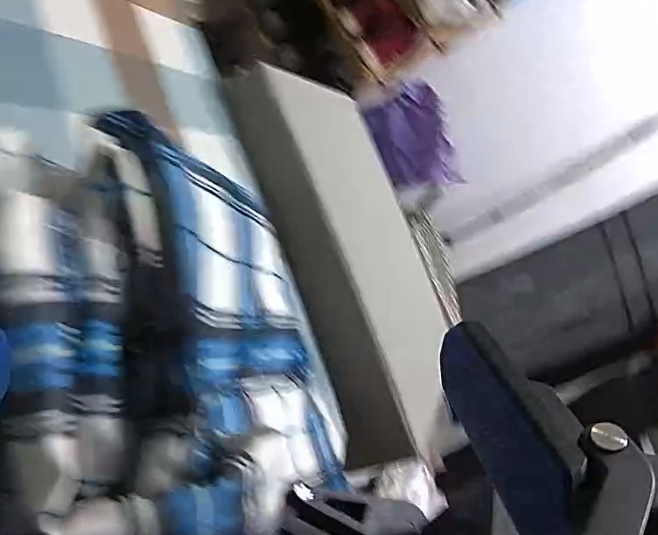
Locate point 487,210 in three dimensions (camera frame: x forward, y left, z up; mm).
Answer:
(1618, -493, 159)

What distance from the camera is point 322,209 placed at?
1.937ft

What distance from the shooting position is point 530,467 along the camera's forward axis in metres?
0.081

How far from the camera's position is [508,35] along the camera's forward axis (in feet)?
4.765

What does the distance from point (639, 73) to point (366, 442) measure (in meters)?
1.399

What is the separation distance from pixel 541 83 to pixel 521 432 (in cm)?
161.2

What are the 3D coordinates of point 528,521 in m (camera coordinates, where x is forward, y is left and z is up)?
(0.080, -0.035, -0.043)

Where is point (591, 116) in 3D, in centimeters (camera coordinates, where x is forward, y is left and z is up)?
(145.4, -80.8, 40.8)

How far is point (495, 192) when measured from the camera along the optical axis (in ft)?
5.250

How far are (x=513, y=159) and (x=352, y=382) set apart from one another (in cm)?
117.8

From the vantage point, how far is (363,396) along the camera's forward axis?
1.982ft

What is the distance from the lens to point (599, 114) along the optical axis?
1.445 m

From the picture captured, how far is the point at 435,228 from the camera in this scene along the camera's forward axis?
1.672 metres

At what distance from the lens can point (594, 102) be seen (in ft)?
4.722

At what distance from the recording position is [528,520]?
0.262 feet
